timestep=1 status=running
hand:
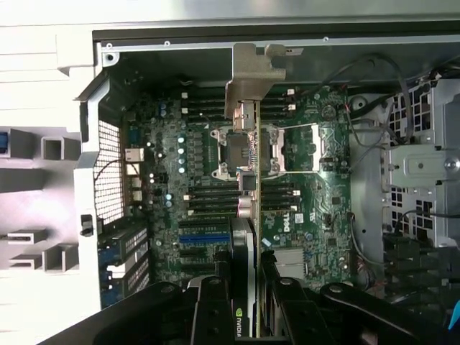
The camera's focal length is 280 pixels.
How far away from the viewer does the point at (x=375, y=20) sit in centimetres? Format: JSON {"answer_cm": 24.8}
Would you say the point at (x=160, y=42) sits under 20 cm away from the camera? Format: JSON {"answer": false}
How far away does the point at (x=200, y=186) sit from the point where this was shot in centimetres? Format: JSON {"answer_cm": 39.0}
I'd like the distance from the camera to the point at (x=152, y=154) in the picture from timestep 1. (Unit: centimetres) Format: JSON {"answer_cm": 39.1}
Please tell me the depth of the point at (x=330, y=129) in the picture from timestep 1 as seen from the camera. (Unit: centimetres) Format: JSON {"answer_cm": 39.5}
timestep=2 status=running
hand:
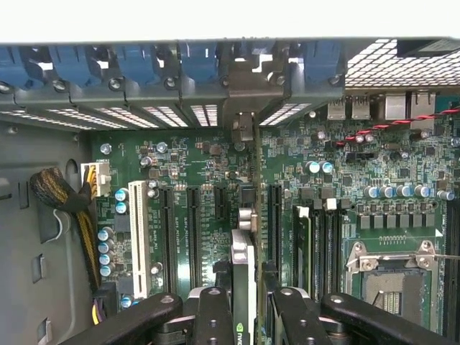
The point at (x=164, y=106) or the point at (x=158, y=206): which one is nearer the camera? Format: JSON {"answer": "point at (x=164, y=106)"}
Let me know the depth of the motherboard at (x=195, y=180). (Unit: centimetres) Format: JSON {"answer_cm": 21.6}
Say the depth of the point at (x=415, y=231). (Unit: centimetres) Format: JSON {"answer_cm": 22.3}
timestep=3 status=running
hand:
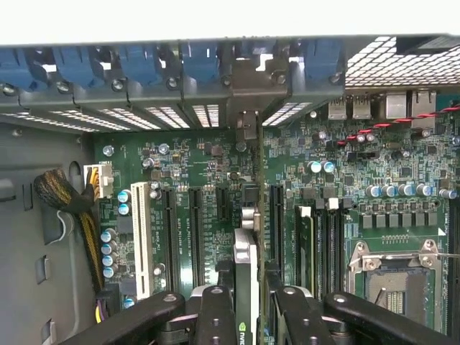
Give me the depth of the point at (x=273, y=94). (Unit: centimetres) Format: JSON {"answer_cm": 10.9}
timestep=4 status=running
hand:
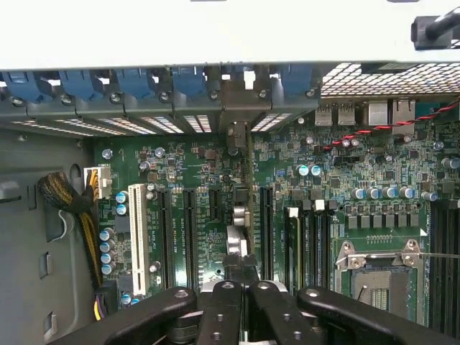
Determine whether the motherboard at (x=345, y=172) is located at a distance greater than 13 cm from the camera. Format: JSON {"answer": true}
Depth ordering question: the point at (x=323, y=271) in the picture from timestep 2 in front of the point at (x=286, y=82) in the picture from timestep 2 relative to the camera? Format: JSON {"answer": false}
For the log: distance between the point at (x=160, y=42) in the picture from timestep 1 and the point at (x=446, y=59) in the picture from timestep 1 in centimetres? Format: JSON {"answer_cm": 31.7}
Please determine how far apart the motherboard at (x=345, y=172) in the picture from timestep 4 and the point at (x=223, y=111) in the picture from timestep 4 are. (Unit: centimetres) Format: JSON {"answer_cm": 14.7}
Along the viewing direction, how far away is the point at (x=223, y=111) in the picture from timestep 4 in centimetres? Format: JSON {"answer_cm": 12.4}
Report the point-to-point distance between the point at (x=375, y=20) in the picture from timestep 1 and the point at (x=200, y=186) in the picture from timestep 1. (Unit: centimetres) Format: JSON {"answer_cm": 27.0}
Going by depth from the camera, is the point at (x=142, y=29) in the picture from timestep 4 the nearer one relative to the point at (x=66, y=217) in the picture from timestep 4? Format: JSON {"answer": true}
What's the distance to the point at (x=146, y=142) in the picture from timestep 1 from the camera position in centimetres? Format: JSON {"answer_cm": 39.0}
